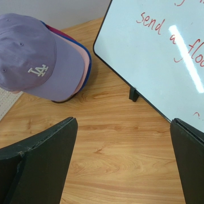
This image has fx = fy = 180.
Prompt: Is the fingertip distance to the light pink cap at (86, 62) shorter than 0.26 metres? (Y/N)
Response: N

